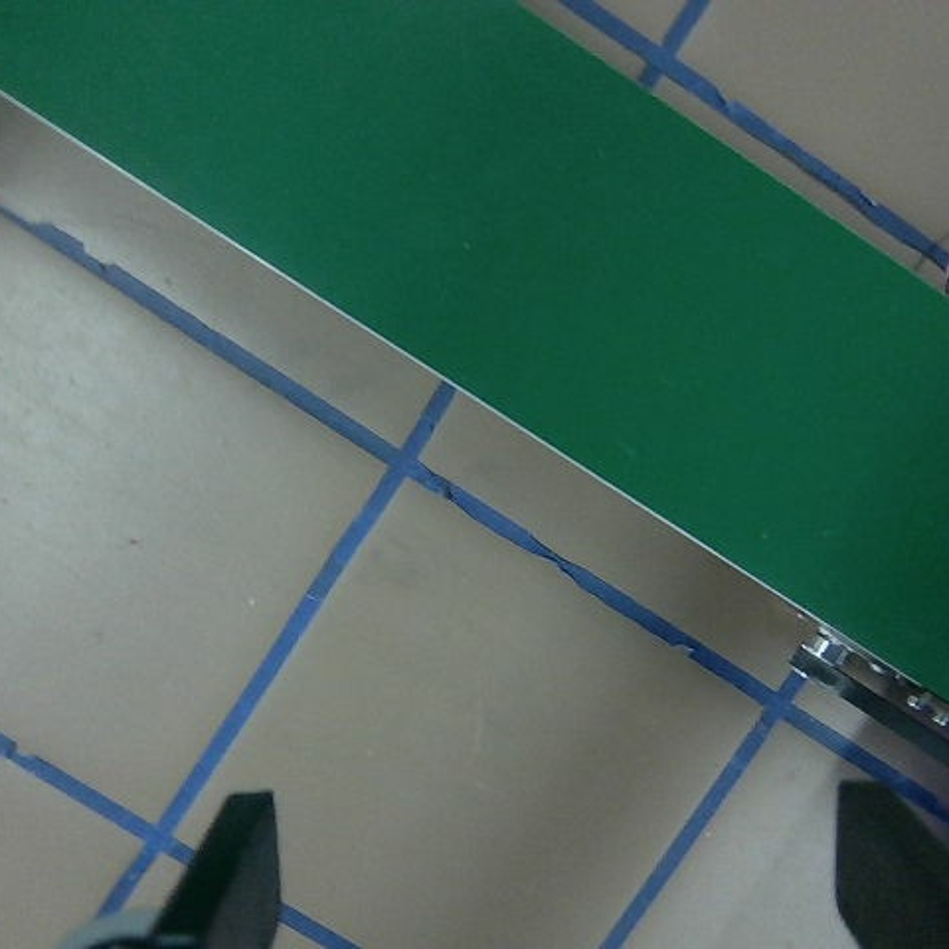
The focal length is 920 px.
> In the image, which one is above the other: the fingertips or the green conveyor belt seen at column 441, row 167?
The green conveyor belt seen at column 441, row 167.
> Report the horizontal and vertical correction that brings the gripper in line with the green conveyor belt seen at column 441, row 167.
Left by 0.030 m / up by 0.163 m.
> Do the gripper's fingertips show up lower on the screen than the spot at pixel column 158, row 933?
No.
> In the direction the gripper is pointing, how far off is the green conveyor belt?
0.253 m.
